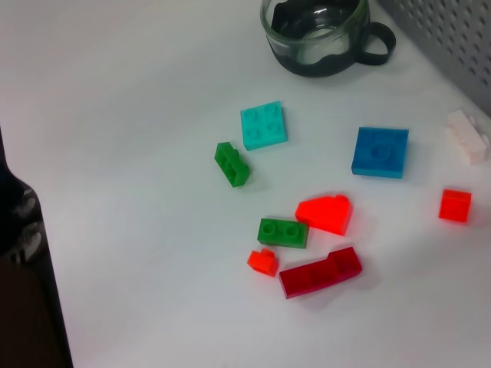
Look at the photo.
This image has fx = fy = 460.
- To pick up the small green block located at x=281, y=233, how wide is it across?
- 1.7 cm
